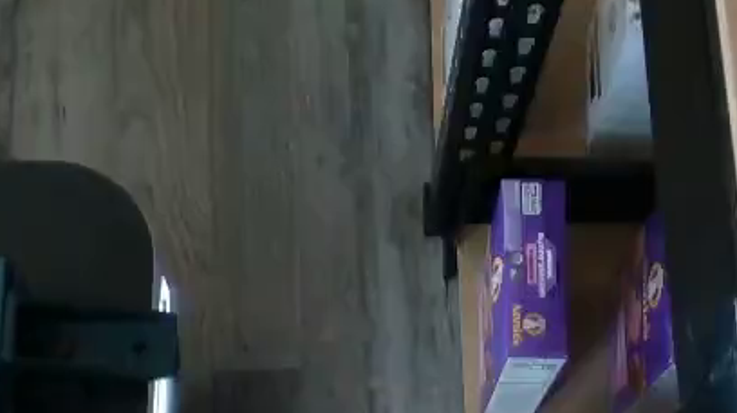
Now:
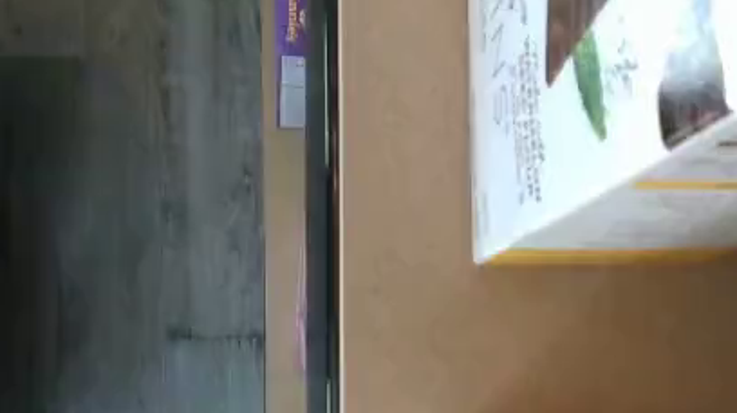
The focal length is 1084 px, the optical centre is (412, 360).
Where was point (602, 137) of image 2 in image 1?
out of view
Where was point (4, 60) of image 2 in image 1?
[231, 373]
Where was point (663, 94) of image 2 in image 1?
out of view
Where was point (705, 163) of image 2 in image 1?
out of view
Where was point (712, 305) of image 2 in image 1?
out of view
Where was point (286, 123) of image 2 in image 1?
out of view
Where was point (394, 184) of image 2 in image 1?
out of view
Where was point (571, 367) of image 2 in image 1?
out of view
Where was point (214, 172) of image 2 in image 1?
out of view
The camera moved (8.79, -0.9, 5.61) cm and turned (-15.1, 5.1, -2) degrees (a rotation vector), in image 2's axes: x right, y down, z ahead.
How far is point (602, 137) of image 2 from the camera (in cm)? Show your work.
Same point in image 1: out of view, so can't triangulate
Depth ≈ 15.0 cm
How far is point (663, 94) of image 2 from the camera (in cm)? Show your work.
Same point in image 1: out of view, so can't triangulate
Depth ≈ 12.8 cm
